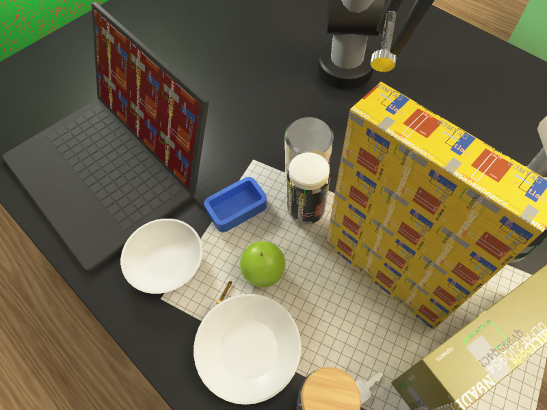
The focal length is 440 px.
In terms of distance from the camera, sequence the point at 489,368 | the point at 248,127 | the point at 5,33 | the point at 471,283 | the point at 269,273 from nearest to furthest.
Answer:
the point at 489,368, the point at 471,283, the point at 269,273, the point at 248,127, the point at 5,33

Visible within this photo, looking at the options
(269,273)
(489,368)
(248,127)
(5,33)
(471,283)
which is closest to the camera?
(489,368)

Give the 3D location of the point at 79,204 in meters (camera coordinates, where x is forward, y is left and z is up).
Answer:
(0.729, 0.322, 0.001)

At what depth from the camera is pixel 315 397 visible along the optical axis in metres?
0.475

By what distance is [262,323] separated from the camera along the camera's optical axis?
2.064 ft

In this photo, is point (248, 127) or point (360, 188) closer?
point (360, 188)

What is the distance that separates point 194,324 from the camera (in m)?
0.635

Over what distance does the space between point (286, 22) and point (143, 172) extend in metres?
0.477

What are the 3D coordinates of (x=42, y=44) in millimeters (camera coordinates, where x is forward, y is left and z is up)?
(952, 500, 349)

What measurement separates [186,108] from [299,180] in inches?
7.77

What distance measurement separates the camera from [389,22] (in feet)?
1.449

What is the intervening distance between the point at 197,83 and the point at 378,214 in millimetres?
520

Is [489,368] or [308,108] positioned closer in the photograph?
[489,368]

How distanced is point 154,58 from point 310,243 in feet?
1.205

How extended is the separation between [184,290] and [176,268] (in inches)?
1.46

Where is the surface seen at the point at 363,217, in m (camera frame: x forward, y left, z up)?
(0.551, -0.113, -0.016)

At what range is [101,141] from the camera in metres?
0.794

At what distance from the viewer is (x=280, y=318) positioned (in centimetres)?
62.0

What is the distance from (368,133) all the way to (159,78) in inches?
14.57

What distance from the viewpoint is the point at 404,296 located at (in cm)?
61.7

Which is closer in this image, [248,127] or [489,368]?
[489,368]

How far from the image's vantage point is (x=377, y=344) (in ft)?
2.017

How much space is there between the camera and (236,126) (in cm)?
82.1
